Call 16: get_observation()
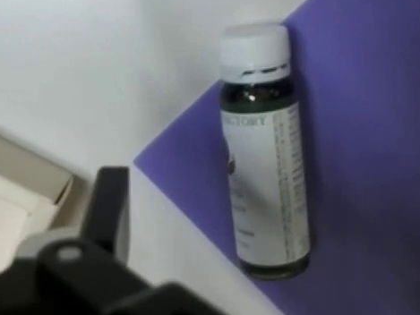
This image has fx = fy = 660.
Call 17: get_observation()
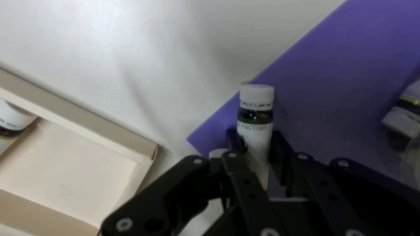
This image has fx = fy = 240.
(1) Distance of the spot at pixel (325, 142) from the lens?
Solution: 7.5 in
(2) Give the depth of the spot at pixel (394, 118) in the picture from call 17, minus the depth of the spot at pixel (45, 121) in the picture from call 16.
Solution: -1.9 in
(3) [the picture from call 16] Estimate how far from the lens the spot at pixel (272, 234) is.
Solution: 8.1 in
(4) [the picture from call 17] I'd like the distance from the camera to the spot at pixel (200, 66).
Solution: 6.5 in
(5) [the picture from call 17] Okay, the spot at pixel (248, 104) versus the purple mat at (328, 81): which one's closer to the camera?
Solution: the spot at pixel (248, 104)
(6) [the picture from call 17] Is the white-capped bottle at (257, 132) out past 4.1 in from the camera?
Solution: yes
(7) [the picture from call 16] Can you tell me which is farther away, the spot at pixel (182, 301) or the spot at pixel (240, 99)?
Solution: the spot at pixel (240, 99)
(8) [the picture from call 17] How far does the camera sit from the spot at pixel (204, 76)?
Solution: 6.5 in
